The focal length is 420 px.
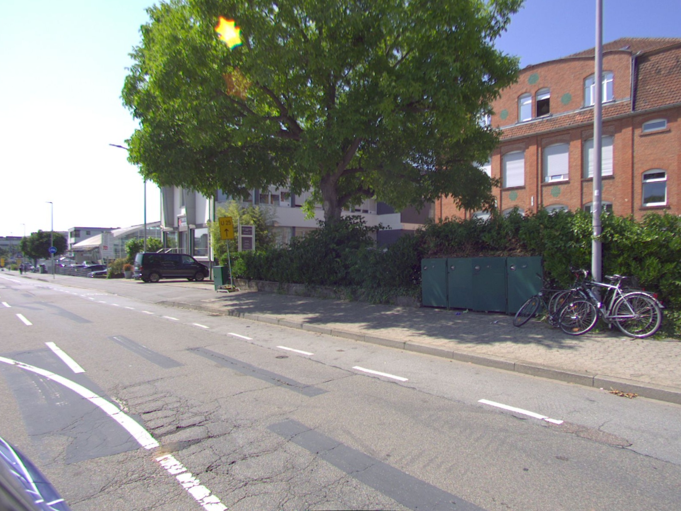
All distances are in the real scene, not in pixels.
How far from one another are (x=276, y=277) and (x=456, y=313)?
771 cm

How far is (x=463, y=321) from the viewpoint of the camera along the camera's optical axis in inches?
351

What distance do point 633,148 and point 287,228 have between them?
24897 mm

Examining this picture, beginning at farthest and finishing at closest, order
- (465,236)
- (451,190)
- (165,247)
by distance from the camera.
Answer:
(165,247) > (451,190) > (465,236)

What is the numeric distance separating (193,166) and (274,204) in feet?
82.4

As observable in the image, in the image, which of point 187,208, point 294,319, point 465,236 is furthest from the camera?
point 187,208

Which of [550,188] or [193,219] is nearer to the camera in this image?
[550,188]

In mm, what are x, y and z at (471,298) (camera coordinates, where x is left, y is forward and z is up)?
(-3082, 9826, -974)

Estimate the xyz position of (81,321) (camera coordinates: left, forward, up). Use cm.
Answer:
(670, 1130, -167)

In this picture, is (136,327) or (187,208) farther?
(187,208)

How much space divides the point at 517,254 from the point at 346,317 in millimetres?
4198

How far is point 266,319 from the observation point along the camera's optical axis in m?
10.8

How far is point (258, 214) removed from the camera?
3032 cm

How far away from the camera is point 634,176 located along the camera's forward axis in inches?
954

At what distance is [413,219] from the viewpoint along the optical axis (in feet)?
138

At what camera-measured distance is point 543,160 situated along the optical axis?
2845 cm

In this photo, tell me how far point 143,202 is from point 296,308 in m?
24.9

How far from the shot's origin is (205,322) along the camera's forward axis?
1092 cm

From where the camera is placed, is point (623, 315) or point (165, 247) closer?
point (623, 315)

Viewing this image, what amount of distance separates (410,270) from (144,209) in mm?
27340

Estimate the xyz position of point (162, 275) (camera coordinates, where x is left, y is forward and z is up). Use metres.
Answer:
(11.86, 28.81, -1.28)

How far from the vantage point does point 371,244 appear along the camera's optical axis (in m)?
14.2

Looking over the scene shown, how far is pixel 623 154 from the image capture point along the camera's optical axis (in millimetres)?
24595
